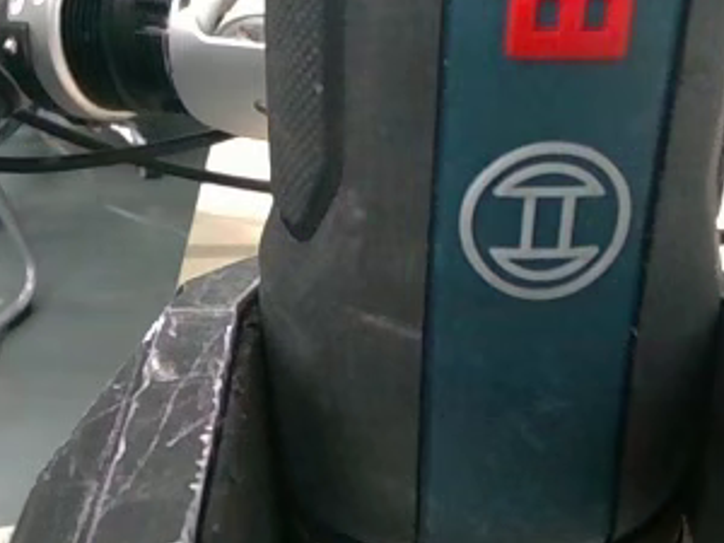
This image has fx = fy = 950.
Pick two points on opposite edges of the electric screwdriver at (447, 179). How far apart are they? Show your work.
Actual size ≈ 3.2 cm
Edges: (273, 179), (720, 179)
Size in pixels = 720 − 273 = 447 px
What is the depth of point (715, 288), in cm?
7.5
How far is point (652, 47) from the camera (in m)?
0.061
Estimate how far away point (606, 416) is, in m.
0.072
